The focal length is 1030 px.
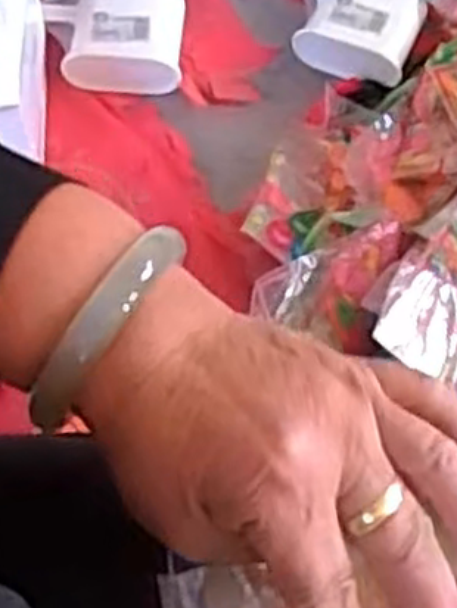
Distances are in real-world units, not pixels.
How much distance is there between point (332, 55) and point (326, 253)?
0.242 metres

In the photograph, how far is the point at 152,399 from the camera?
0.312 meters

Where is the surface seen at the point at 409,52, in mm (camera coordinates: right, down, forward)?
(169, -235, 939)

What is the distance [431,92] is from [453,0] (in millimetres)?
117

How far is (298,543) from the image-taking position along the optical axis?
297 millimetres

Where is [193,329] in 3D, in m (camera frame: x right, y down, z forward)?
(-0.010, 0.007, 0.327)

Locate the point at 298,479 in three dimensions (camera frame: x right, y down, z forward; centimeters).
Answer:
(2.0, 4.7, 29.5)

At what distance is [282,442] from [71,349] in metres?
0.074

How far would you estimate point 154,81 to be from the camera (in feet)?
3.069

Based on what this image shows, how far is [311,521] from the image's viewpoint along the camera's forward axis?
298 millimetres

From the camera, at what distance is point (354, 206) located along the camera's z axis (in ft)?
2.861

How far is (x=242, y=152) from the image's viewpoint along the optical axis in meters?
0.917

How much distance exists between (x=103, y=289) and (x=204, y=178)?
0.606 metres

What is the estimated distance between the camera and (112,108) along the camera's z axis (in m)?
0.938

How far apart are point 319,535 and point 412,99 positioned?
0.667 metres

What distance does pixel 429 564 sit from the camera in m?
0.307

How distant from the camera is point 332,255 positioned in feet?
2.612
